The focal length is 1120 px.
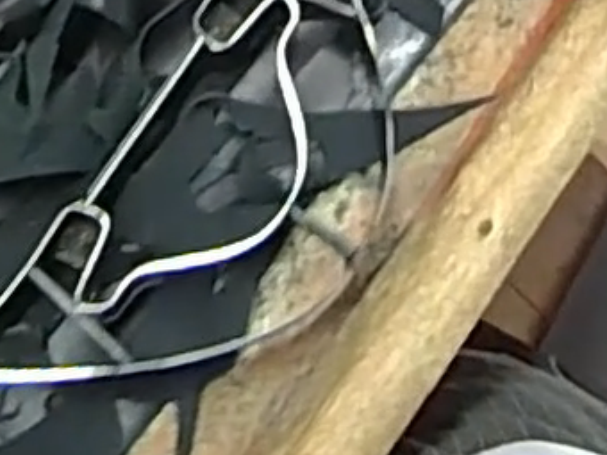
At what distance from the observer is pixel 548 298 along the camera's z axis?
4.962 ft

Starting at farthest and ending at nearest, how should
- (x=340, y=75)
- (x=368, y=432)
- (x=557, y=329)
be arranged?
(x=557, y=329) > (x=340, y=75) > (x=368, y=432)

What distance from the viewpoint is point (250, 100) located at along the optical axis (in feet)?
1.713

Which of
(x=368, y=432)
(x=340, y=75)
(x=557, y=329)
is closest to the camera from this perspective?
(x=368, y=432)

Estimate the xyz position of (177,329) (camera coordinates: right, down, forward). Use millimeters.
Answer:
(-57, 46, 505)

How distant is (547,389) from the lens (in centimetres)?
66.5

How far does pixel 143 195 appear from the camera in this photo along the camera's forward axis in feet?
1.685

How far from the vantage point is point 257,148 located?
0.530 metres

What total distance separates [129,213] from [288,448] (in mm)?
128

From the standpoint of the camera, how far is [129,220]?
1.686 feet

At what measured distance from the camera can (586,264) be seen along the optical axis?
1.525m

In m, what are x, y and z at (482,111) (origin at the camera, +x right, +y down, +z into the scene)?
(0.085, -0.056, 0.543)

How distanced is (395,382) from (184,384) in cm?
9.4

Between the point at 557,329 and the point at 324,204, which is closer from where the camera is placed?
the point at 324,204

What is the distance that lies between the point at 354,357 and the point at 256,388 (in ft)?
0.155

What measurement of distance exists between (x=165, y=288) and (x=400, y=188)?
122 mm

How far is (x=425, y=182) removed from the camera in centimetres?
53.7

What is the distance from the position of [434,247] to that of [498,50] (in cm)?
10.8

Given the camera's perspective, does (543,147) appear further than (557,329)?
No

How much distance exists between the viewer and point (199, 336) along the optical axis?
0.506 metres

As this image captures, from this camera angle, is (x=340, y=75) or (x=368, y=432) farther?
(x=340, y=75)

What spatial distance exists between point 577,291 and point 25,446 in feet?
3.753

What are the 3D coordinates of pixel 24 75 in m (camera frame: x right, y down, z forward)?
(-0.121, -0.066, 0.474)
